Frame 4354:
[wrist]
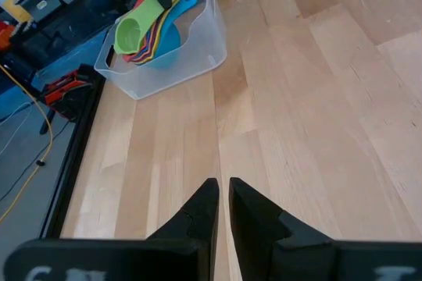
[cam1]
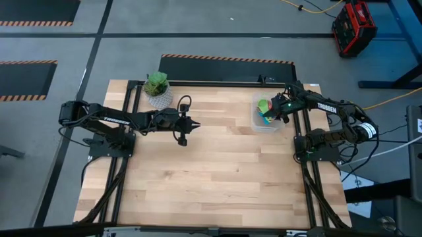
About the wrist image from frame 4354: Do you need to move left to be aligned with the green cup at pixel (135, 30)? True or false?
true

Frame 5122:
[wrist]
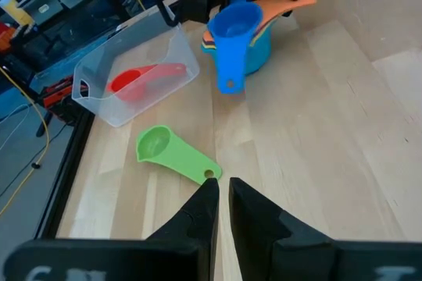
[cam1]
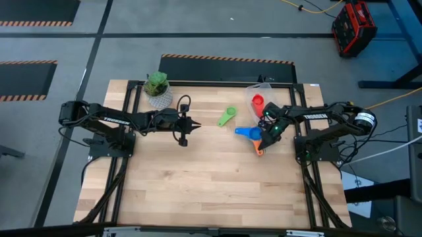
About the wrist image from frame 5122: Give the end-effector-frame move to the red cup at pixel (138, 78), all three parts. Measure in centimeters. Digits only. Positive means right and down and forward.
(-9.9, -1.8, 28.0)

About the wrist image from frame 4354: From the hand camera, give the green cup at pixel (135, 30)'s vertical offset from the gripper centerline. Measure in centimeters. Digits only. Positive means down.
-8.3

